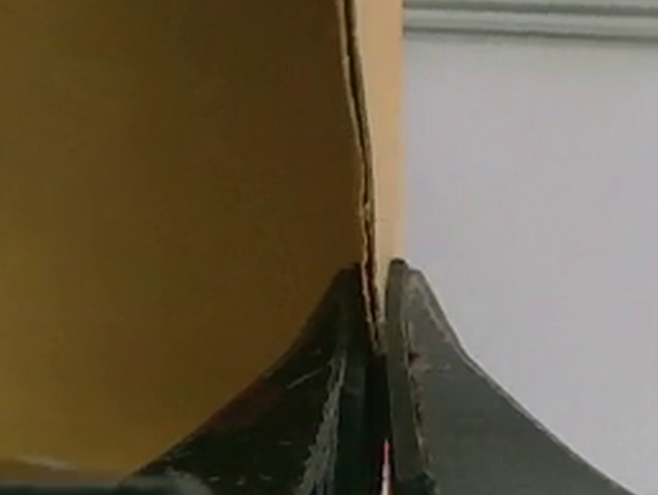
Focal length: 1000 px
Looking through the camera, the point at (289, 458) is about 8.2 cm away.
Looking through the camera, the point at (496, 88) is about 74.7 cm away.
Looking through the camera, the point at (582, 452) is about 61.0 cm away.
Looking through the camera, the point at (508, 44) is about 76.2 cm away.
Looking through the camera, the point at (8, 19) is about 18.3 cm away.
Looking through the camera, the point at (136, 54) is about 18.6 cm away.
